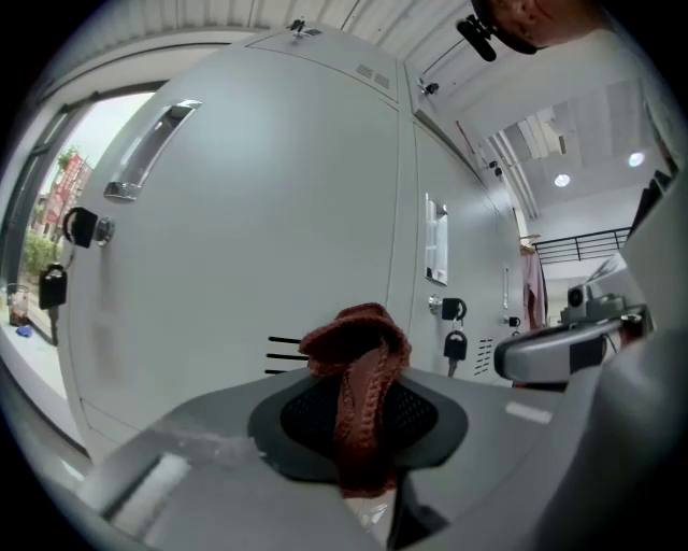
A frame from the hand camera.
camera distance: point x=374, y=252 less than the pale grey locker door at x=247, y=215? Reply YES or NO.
NO.

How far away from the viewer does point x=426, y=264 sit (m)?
0.159m.

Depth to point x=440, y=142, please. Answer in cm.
21.7cm.

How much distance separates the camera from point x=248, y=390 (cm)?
5.9cm.

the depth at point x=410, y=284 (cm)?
14.7cm.

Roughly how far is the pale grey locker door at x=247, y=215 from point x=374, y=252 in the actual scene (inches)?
3.9in.

